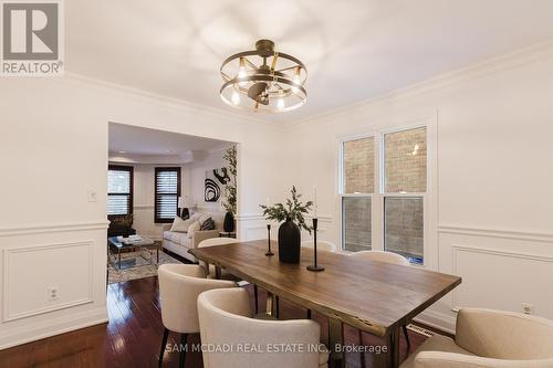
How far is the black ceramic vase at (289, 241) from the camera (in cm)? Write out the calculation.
Edges: (289, 217), (289, 264)
Actual size ≈ 35.0 cm
Apparent size = 264 - 217 = 47 px
Focal length ≈ 270 px
Depth = focal length × actual size / apparent size = 270 × 35.0 / 47 = 201.1 cm
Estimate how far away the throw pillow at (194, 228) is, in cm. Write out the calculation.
Edges: (199, 222), (187, 235)
Actual size ≈ 33.9 cm
Apparent size = √((199 - 187)² + (235 - 222)²) = 18 px
Depth = focal length × actual size / apparent size = 270 × 33.9 / 18 = 508.5 cm
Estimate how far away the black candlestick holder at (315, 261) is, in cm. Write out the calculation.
Edges: (313, 217), (320, 271)
Actual size ≈ 37.5 cm
Apparent size = √((320 - 313)² + (271 - 217)²) = 54 px
Depth = focal length × actual size / apparent size = 270 × 37.5 / 54 = 187.5 cm
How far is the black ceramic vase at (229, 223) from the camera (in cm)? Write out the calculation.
Edges: (229, 211), (229, 232)
Actual size ≈ 40.0 cm
Apparent size = 232 - 211 = 21 px
Depth = focal length × actual size / apparent size = 270 × 40.0 / 21 = 514.3 cm
